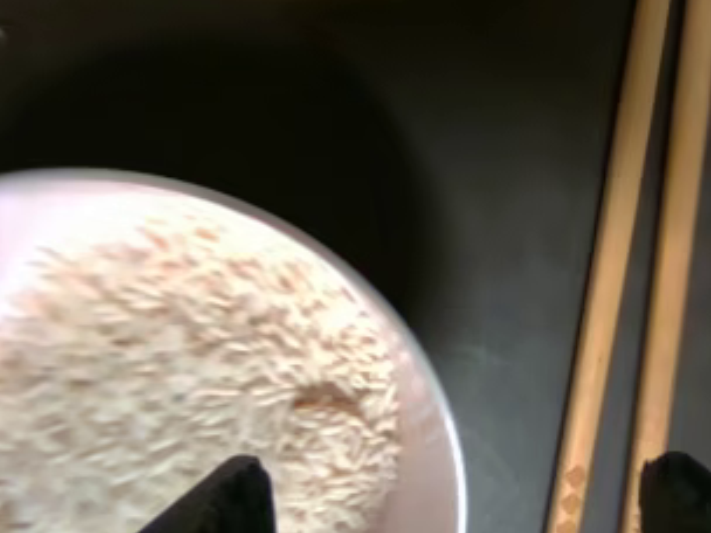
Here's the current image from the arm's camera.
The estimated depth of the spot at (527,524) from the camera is 186 millimetres.
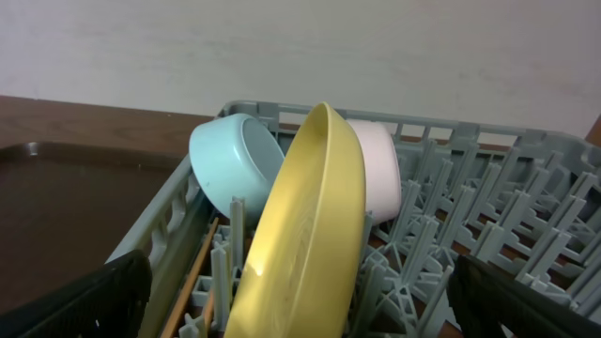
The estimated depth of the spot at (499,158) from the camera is 448 millimetres.
